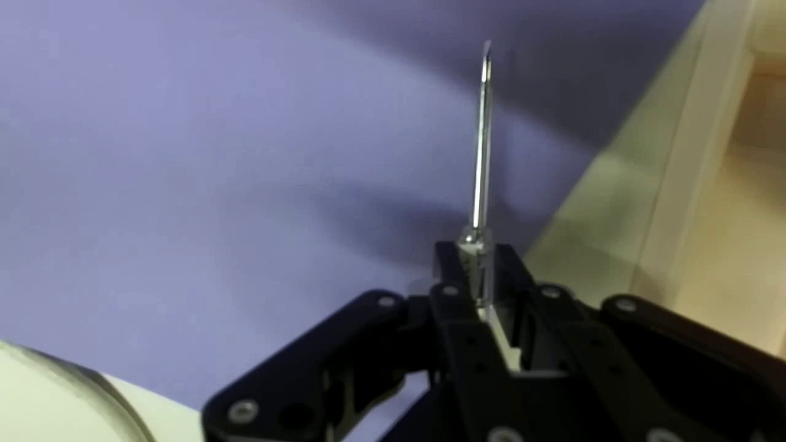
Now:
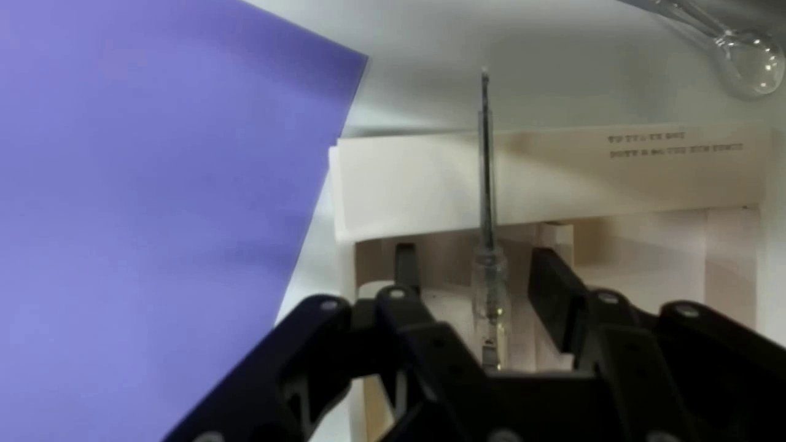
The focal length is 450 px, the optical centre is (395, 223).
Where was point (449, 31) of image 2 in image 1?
out of view
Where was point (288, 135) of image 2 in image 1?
out of view
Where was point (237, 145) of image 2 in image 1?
out of view
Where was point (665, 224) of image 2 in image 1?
out of view
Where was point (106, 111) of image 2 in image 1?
out of view
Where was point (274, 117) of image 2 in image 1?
out of view
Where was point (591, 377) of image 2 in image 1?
on the gripper
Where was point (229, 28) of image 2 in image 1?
out of view
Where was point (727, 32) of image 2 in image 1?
out of view
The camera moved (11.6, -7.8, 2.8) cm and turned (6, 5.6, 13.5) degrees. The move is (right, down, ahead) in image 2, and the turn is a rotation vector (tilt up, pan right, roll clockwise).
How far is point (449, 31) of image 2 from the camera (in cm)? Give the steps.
Match in image 1: out of view, so can't triangulate
Estimated depth ~ 18.9 cm
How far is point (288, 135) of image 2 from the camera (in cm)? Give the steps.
Match in image 1: out of view, so can't triangulate
Estimated depth ~ 18.0 cm
